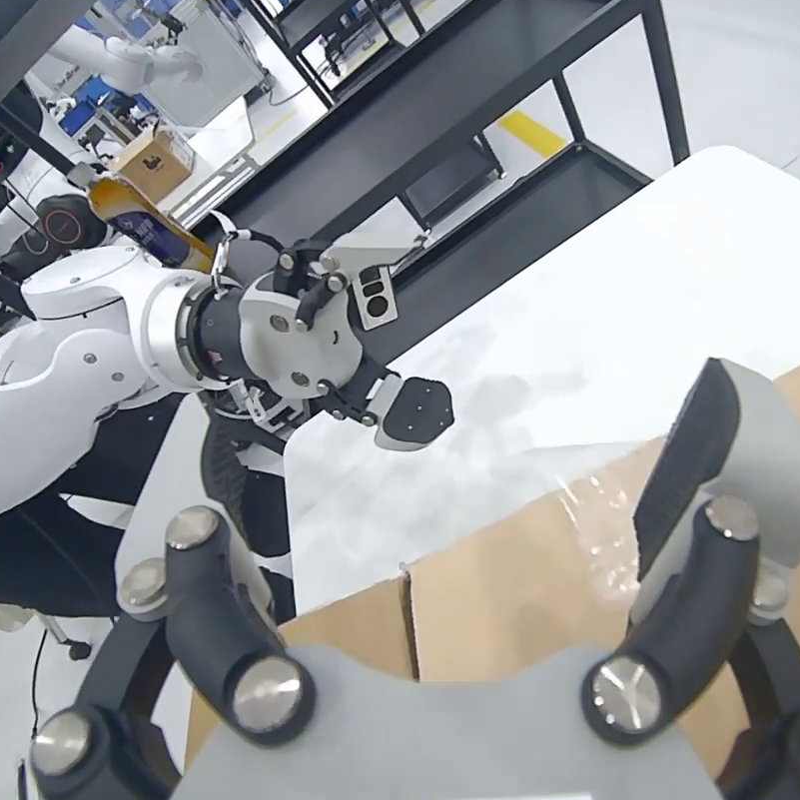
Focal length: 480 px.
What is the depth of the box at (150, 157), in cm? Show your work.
Real size ≈ 17.6 cm
Edge pixels: (131, 142), (182, 182)
Apparent size = sqrt((182 - 131)^2 + (182 - 142)^2) = 65 px
Distance = focal length * real size / apparent size = 480 * 17.6 / 65 = 130.0 cm
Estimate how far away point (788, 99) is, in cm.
125.1
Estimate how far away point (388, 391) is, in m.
0.302
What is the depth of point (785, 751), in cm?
6.1
